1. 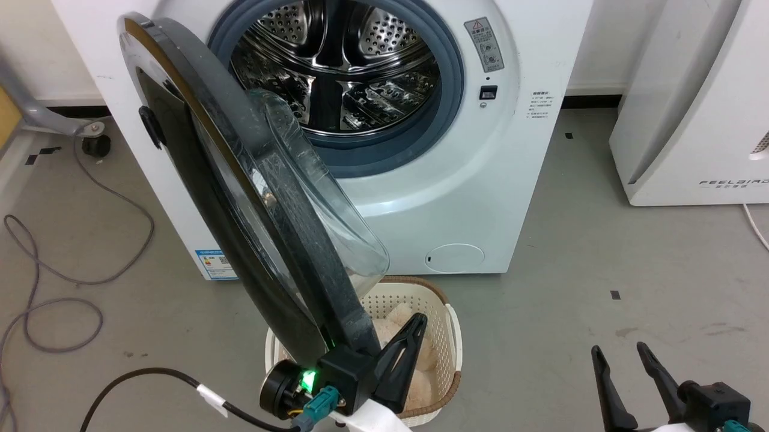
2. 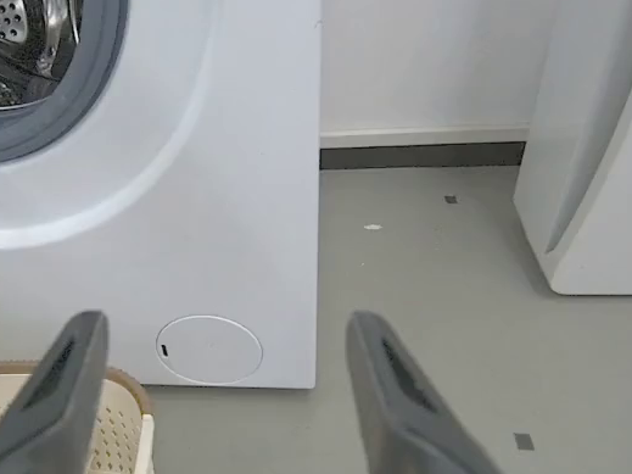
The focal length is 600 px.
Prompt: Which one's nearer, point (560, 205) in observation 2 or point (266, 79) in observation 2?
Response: Point (266, 79) in observation 2 sits closer.

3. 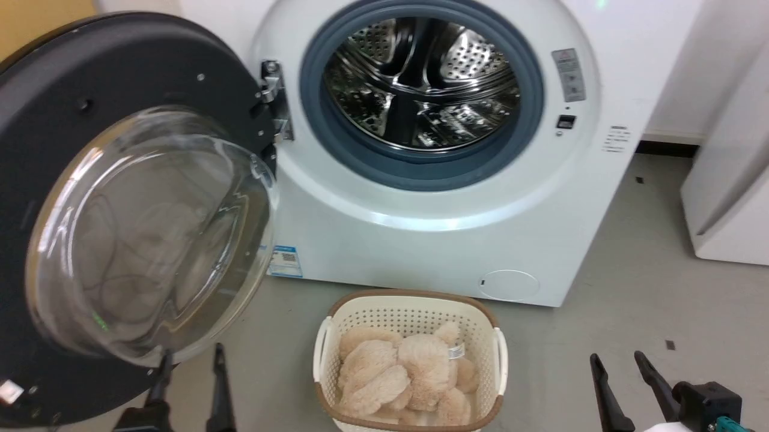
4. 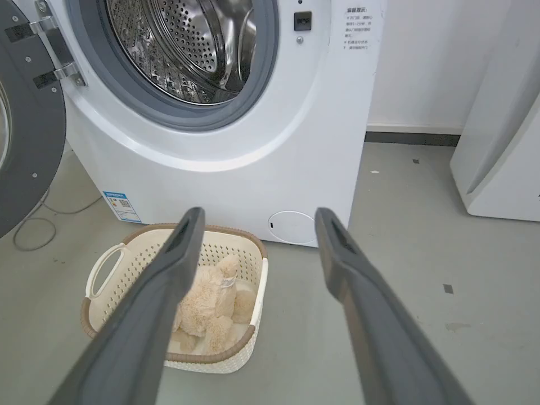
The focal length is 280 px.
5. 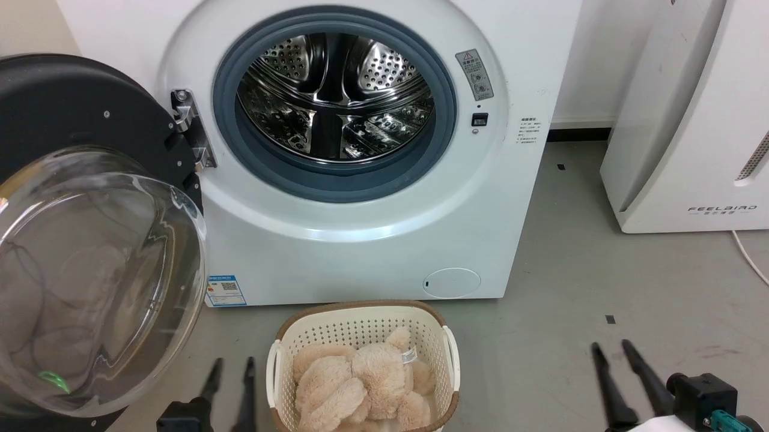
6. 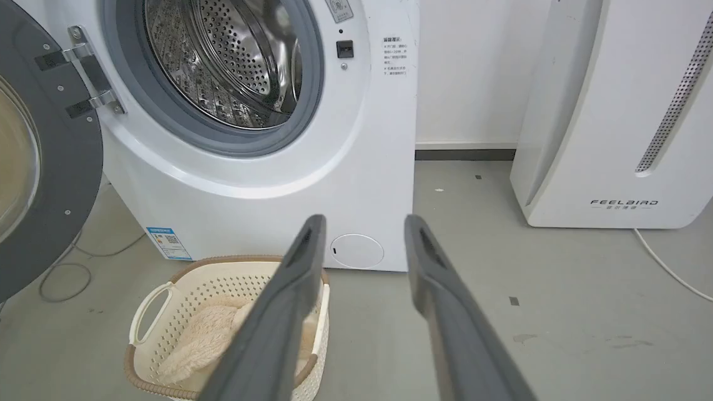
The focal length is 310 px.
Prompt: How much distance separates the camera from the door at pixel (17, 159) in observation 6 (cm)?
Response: Its depth is about 40.9 cm.

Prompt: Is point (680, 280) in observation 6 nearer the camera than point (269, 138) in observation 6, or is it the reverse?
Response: Point (269, 138) in observation 6 is nearer.

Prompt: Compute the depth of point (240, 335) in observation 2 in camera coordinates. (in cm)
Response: It's 60.4 cm away.

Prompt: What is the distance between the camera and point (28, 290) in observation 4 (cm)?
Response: I'd say 64.7 cm.

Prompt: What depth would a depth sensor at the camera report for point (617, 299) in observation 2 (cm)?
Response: It's about 82.3 cm away.

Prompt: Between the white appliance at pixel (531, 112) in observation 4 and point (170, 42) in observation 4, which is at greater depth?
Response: I'd go with point (170, 42) in observation 4.

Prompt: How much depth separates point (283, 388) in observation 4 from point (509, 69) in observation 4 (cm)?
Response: Point (509, 69) in observation 4 is 8.0 cm farther back.

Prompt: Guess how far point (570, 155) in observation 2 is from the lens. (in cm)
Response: The camera is 74.6 cm from point (570, 155) in observation 2.

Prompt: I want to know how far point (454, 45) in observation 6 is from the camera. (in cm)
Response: The camera is 82.2 cm from point (454, 45) in observation 6.

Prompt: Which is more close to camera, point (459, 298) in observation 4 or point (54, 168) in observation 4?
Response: Point (54, 168) in observation 4 is closest.

